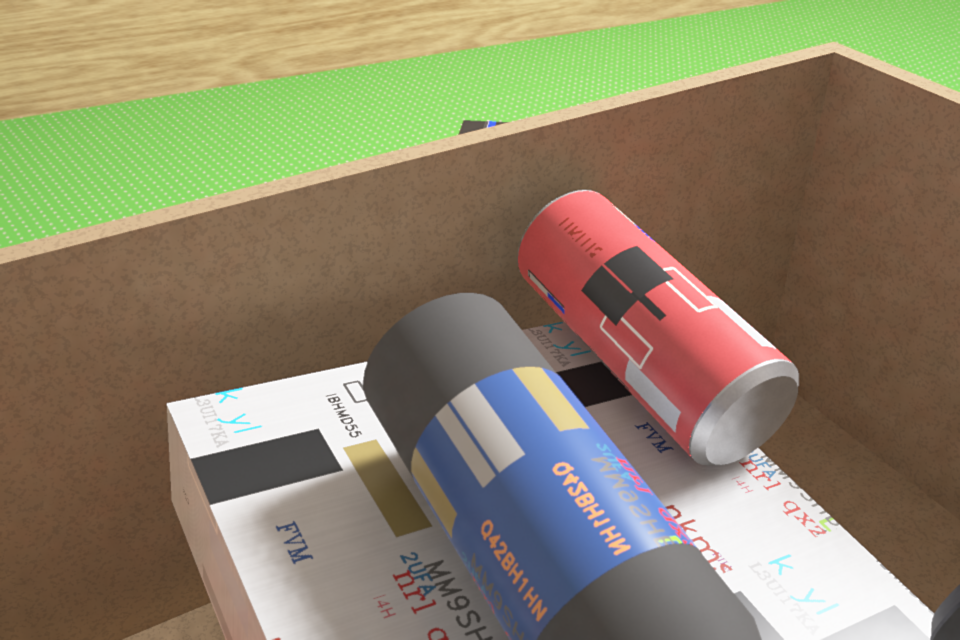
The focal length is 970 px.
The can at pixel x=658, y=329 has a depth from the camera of 38 centimetres.
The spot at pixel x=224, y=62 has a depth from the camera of 343 centimetres.
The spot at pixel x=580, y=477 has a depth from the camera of 28 centimetres.
